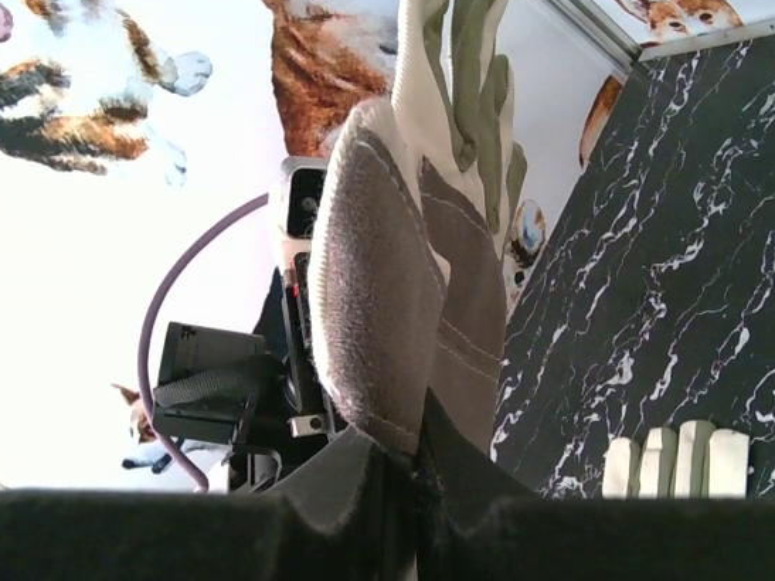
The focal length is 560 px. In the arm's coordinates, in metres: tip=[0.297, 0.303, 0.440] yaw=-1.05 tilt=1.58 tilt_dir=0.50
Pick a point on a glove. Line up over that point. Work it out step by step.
Glove: pixel (428, 167)
Where the gripper would land: right of the image
Offset right in the image ≈ 0.039 m, ignoring height (the point only appears left of the landing spot because of the viewpoint)
Offset up in the image ≈ 0.042 m
Image right, in the arm's axes = (cos(yaw), sin(yaw)) = (cos(-1.05), sin(-1.05)) = (0.498, -0.867)
Image up, in the arm's axes = (-sin(yaw), cos(yaw)) = (0.867, 0.498)
Move = offset right × image right + offset up × image up = 0.039 × (0.498, -0.867) + 0.042 × (0.867, 0.498) = (0.056, -0.013) m
New position = tip + move = (0.297, 0.303) + (0.056, -0.013) = (0.353, 0.290) m
Distance to move = √(0.056² + (-0.013)²) = 0.057 m
Lined up before the move (within 0.02 m)? 0.057 ≥ 0.02, so no
